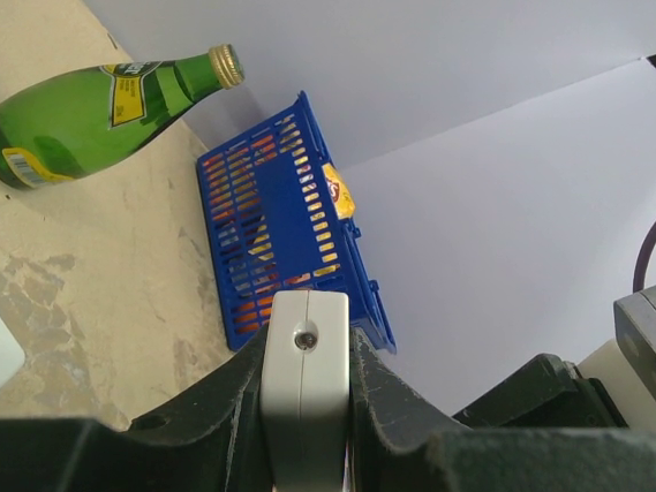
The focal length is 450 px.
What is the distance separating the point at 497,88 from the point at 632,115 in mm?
278

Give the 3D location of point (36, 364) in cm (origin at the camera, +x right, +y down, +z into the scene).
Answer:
(-19.3, 7.8, 29.5)

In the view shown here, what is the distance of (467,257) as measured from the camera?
0.862 metres

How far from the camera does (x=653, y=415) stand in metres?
0.178

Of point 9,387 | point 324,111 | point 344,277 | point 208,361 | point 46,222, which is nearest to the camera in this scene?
point 9,387

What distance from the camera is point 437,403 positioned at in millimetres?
772

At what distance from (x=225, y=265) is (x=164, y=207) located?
128 millimetres

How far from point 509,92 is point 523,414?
874mm

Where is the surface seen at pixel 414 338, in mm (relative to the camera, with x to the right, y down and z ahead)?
(160, 171, 824)

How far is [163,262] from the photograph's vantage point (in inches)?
20.33

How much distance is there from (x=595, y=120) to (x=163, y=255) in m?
0.878

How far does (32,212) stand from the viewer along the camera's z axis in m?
0.342

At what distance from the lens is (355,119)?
2.868ft

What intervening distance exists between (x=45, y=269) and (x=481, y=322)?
2.266 ft

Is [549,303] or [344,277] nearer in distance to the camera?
[344,277]

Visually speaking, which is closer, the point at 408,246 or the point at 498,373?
the point at 498,373

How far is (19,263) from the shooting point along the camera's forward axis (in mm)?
312

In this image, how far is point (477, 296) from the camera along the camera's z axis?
827mm

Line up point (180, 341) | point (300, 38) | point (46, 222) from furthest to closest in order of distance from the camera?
point (300, 38) → point (180, 341) → point (46, 222)

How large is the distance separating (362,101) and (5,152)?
0.635 metres

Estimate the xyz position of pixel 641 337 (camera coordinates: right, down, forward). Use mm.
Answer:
(117, 34, 162)

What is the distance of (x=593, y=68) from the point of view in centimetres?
92.7
